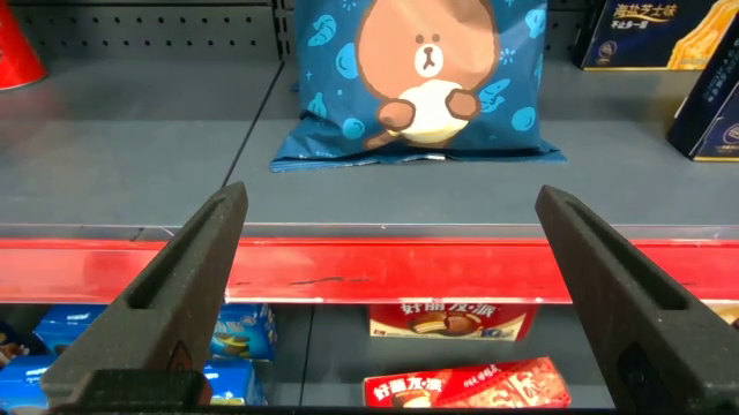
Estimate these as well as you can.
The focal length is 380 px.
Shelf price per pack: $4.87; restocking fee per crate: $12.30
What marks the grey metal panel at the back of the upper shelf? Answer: Rows of small holes
Can you tell me whether the spot at pixel (239, 43) or the spot at pixel (101, 197) is closer to the camera? Reply in plain English. Answer: The spot at pixel (101, 197) is closer.
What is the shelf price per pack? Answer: The shelf price is $4.87 per pack.
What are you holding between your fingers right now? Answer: I'm not holding anything; the space between my fingers is empty.
What depth does the camera see the spot at pixel (465, 121) at? Reply in plain English. Answer: Its depth is about 28.0 cm.
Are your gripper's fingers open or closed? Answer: The gripper's fingers are open, with a wide gap between them.
How far off is the blue snack bag @ (417, 80) from whoever took this picture? Reply in plain English. Answer: The depth is 26.2 cm.
